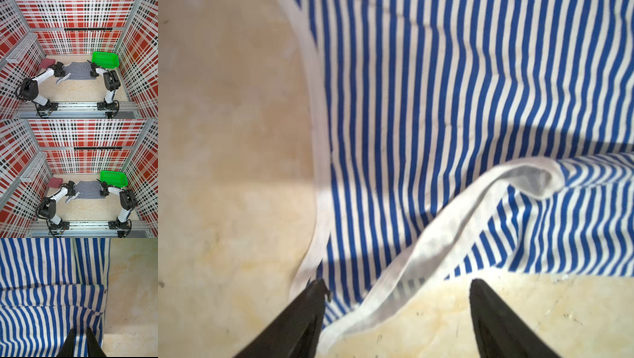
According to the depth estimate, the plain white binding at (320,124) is 14.9 cm from the camera.
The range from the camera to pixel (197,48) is 13.9 cm.
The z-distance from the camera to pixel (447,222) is 15.9 cm.
